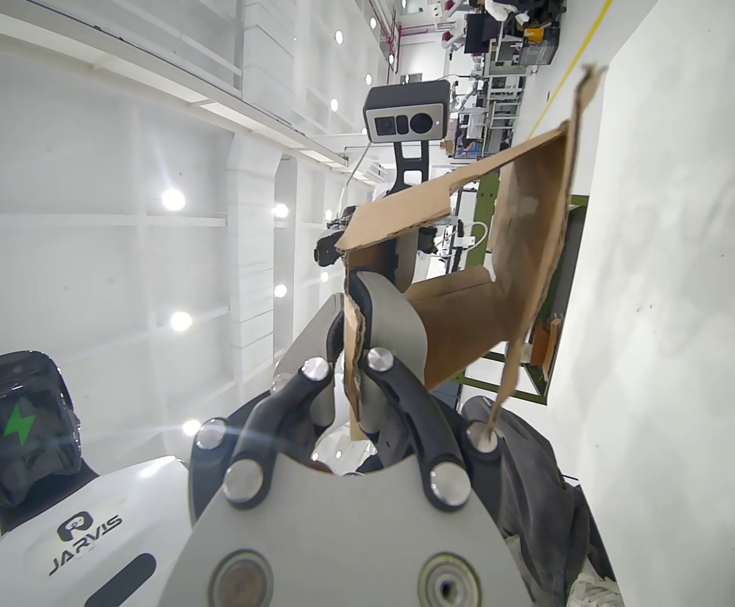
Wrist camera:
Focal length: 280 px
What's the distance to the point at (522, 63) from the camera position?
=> 8.2 feet.
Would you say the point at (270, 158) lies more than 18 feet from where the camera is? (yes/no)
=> No.
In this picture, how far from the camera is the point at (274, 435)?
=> 0.2 feet.
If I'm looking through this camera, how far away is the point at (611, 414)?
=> 1.0 feet.
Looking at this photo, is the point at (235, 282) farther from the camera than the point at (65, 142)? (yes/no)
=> Yes.
